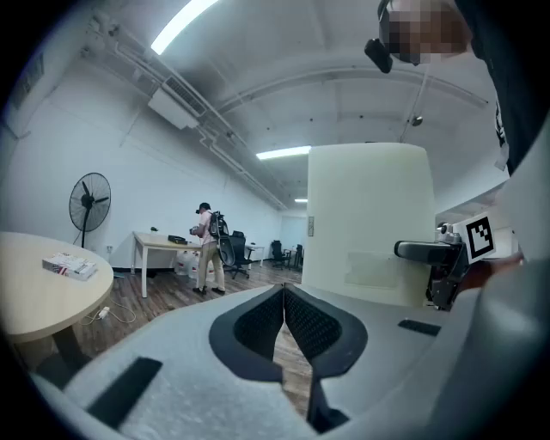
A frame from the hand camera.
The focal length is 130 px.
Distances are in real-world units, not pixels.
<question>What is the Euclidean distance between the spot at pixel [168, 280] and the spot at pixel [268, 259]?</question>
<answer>14.2 feet.</answer>
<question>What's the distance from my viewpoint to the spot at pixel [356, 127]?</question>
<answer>7.6 feet.</answer>
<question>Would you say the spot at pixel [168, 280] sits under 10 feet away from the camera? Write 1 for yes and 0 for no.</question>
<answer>1</answer>
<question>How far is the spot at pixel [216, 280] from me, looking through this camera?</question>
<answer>7.2 feet.</answer>
